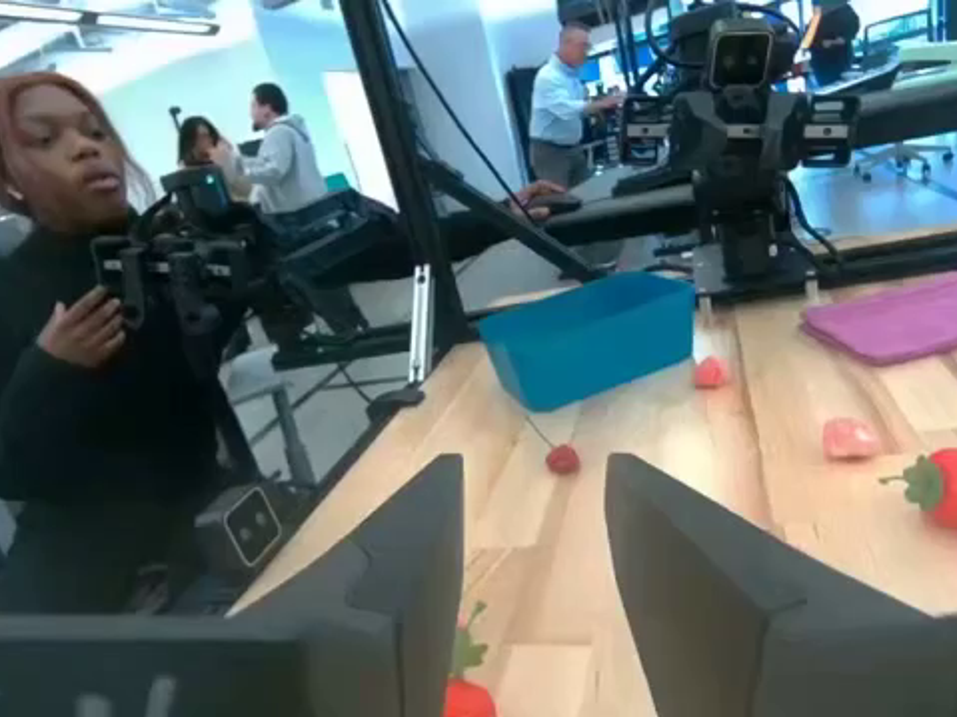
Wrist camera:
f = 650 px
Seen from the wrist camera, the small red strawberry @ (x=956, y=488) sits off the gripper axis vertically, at 0.11 m down.
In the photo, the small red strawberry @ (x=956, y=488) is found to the right of the gripper.
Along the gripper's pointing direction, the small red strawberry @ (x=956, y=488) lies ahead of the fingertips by 0.18 m.
